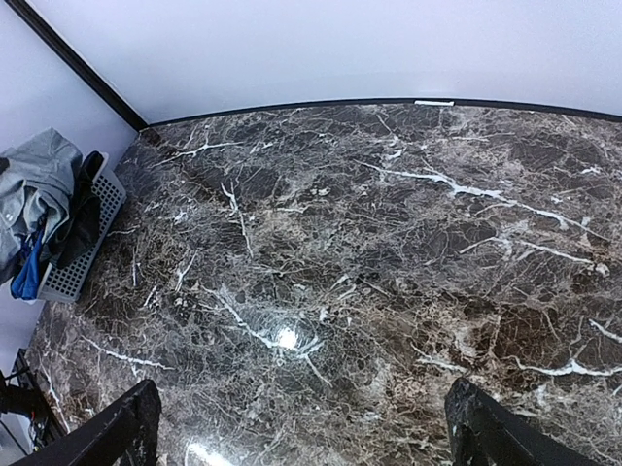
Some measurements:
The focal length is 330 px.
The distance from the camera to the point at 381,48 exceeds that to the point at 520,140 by 0.08 m.
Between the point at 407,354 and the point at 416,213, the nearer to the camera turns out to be the point at 407,354.
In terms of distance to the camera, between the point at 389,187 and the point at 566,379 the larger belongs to the point at 389,187.
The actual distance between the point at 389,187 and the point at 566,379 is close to 0.29 m.
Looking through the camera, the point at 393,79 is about 0.46 m away.
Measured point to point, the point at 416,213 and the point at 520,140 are 0.17 m apart.
